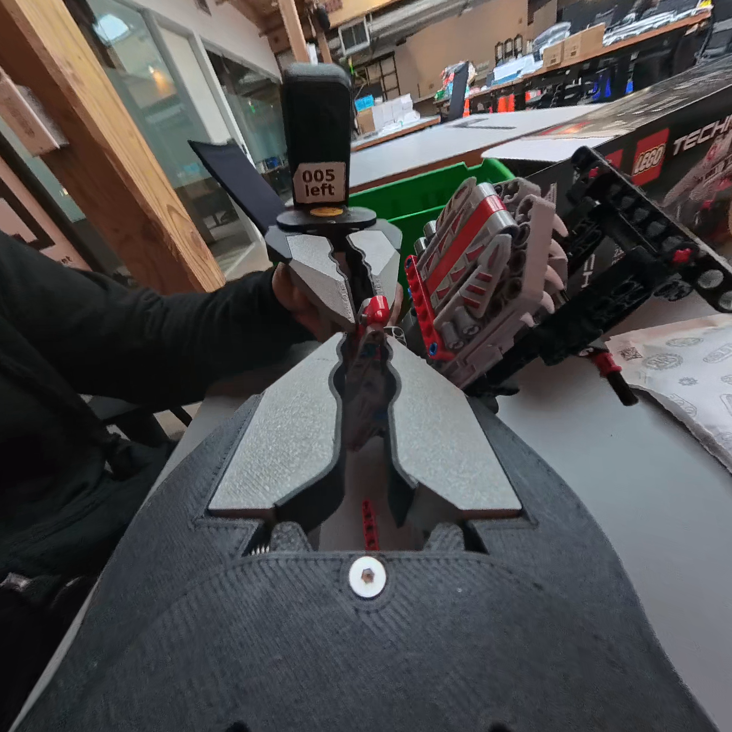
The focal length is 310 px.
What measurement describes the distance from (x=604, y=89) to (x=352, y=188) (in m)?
3.314

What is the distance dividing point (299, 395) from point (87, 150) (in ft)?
3.381

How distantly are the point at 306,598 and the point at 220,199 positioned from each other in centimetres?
511.6

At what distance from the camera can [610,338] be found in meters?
0.247

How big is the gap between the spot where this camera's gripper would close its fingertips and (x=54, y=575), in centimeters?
29.2

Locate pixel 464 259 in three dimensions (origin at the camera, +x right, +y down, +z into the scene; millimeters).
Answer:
(34, -36, 105)

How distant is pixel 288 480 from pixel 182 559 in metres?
0.023

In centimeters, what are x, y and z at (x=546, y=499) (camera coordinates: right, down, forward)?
(3.9, 2.9, 6.6)

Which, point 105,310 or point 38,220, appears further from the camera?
point 38,220

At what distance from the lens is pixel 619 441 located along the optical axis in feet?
0.620

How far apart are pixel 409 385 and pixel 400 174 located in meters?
0.751

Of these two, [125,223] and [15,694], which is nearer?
[15,694]

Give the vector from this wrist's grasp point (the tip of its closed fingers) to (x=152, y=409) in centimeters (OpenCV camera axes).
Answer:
(-29.4, 7.4, 27.1)

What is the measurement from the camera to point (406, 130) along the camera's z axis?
2.465m

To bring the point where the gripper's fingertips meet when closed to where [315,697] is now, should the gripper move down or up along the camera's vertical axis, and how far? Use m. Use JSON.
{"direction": "down", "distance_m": 0.055}

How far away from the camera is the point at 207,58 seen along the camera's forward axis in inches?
148.22

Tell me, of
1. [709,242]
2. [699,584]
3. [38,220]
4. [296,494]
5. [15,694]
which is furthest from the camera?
[38,220]

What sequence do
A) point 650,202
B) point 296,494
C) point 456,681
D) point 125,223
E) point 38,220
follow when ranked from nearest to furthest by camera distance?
point 456,681 → point 296,494 → point 650,202 → point 38,220 → point 125,223

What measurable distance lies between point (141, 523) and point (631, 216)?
0.157 m

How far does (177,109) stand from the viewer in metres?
3.568

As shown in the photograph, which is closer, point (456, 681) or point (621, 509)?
point (456, 681)

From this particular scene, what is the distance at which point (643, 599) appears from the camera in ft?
0.441

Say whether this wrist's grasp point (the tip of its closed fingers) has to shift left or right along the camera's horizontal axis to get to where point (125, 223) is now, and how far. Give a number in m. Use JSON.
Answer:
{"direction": "left", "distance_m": 0.647}

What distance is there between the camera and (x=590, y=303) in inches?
3.97

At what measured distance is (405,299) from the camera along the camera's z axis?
1.204 feet

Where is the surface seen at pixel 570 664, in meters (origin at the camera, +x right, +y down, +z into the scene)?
(0.027, 0.040, 0.041)

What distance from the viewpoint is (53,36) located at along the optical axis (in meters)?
0.648
